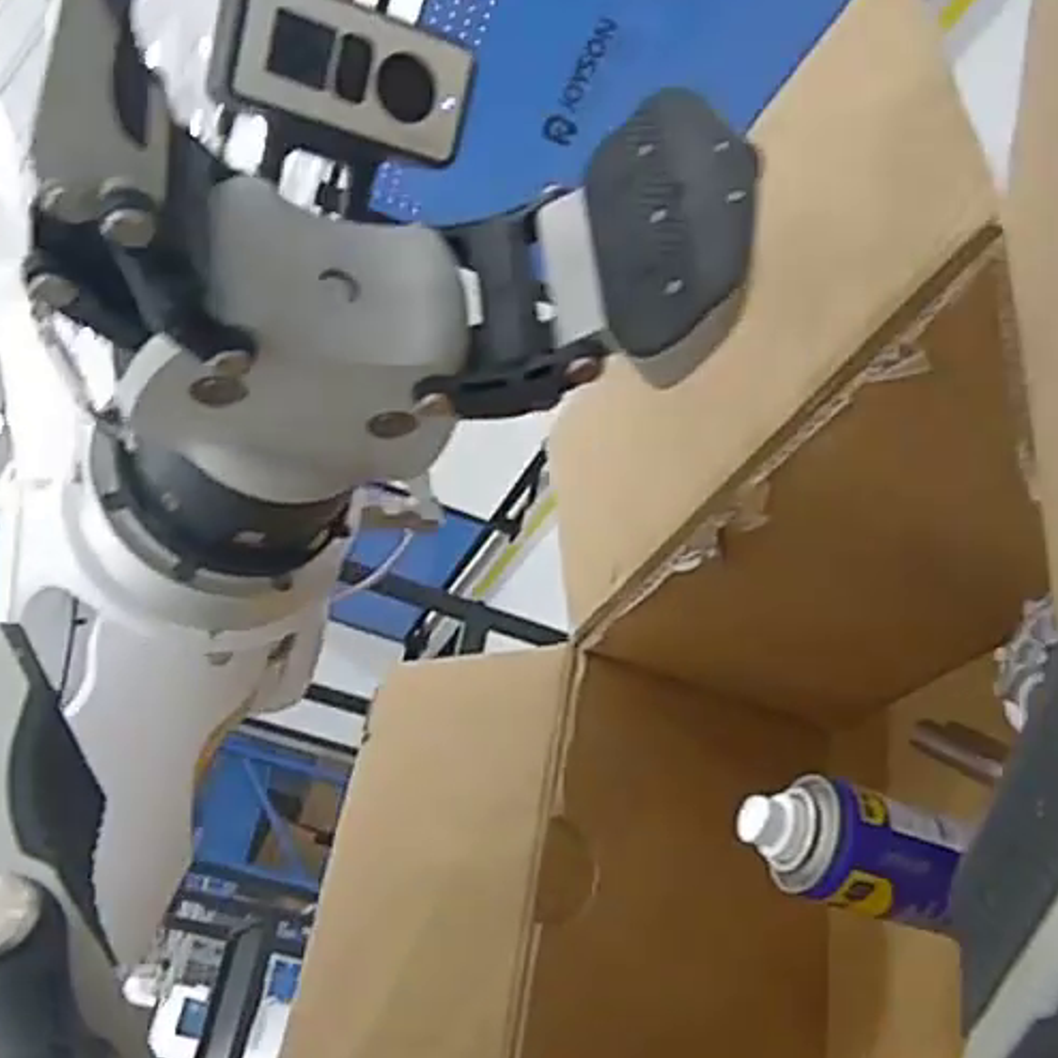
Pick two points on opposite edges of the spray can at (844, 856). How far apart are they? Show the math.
Real size ≈ 4.1 cm
Edge pixels: (830, 904), (865, 789)
Apparent size = √((865 − 830)² + (904 − 789)²) = 120 px
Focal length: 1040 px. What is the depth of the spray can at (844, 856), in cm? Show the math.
Depth = focal length × real size ÷ apparent size = 1040 × 4.1 ÷ 120 = 35.5 cm
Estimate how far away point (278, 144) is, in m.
0.26
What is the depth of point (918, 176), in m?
0.31
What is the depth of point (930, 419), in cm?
34.6
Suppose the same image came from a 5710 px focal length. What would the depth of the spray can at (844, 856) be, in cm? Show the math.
Depth = focal length × real size ÷ apparent size = 5710 × 4.1 ÷ 120 = 195.1 cm
